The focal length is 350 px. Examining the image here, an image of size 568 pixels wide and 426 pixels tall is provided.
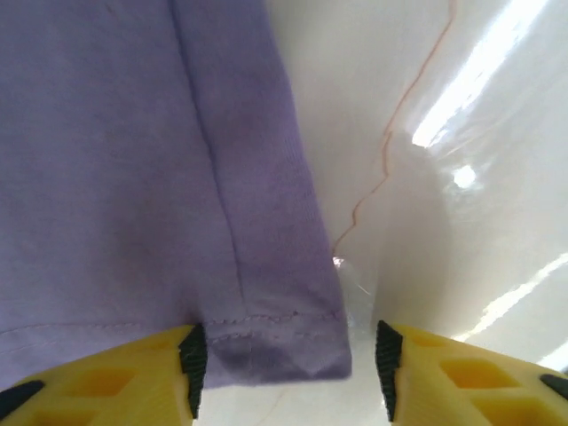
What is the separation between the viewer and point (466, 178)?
0.250 ft

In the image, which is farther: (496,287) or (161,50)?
(496,287)

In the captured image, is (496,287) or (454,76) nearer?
(454,76)

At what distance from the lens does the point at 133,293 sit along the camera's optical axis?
94 millimetres

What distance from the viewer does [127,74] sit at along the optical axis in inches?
2.72

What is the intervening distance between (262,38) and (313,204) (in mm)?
36

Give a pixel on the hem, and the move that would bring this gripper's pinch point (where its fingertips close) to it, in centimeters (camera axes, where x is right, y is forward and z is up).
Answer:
(264, 320), offset (-0.7, 0.2, 0.5)

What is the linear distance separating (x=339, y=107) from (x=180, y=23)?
0.034m

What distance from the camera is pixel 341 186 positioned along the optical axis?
7.8 cm

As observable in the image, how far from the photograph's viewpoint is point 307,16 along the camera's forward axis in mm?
63

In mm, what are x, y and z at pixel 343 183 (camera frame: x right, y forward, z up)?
(13, 78, 7)

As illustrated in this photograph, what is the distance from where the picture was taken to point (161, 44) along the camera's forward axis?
2.64 inches

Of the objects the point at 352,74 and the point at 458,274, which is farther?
the point at 458,274

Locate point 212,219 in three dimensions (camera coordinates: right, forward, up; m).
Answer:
(-0.017, 0.084, -0.002)

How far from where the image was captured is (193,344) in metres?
0.084

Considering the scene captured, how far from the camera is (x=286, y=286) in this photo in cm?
8.9

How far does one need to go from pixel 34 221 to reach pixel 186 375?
0.054 metres

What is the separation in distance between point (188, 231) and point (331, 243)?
35mm
